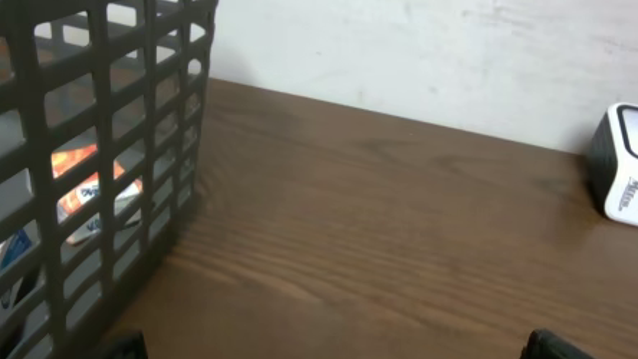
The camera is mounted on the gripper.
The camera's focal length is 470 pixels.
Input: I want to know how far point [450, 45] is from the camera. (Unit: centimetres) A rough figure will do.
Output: Looks like 56 cm.
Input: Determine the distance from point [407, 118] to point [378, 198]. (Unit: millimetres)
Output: ~202 mm
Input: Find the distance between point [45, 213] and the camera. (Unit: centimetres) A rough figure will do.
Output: The depth is 17 cm.
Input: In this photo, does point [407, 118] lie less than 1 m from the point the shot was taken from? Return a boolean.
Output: True
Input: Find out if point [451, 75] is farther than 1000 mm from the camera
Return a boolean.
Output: False
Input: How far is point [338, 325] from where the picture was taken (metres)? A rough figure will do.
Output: 0.30 m.
